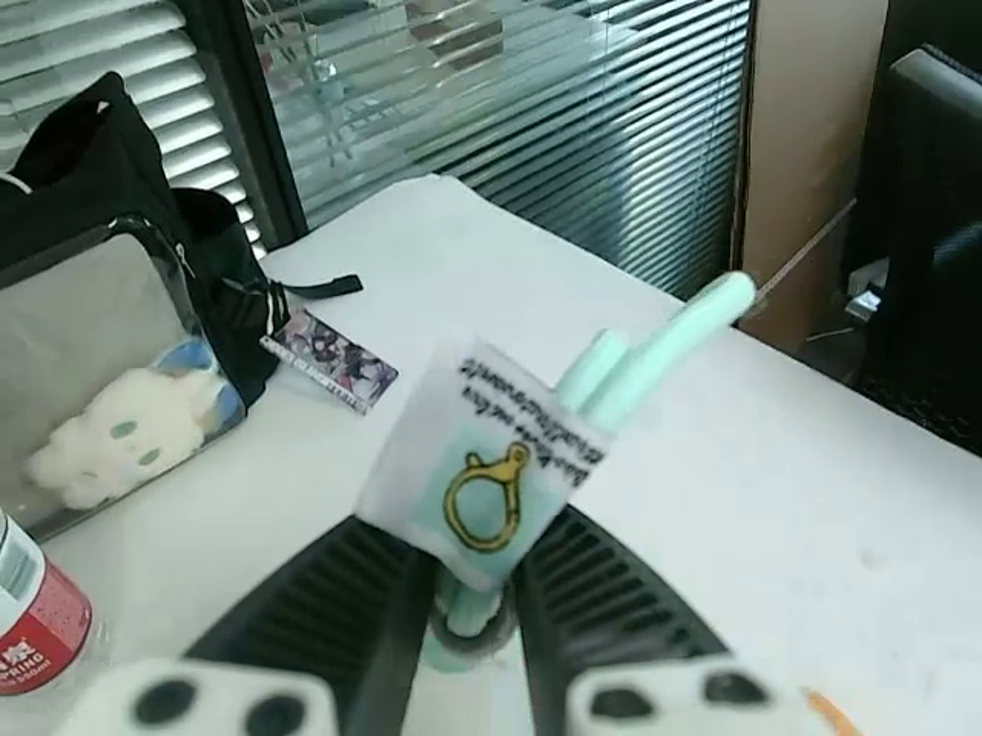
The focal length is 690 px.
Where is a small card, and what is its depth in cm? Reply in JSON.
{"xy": [330, 361], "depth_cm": 54.4}
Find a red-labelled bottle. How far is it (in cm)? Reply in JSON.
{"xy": [32, 614], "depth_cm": 35.7}
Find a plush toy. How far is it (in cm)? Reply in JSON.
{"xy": [135, 428], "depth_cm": 45.9}
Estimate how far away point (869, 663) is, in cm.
37.5
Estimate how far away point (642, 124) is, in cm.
106.6
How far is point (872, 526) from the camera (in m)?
0.434
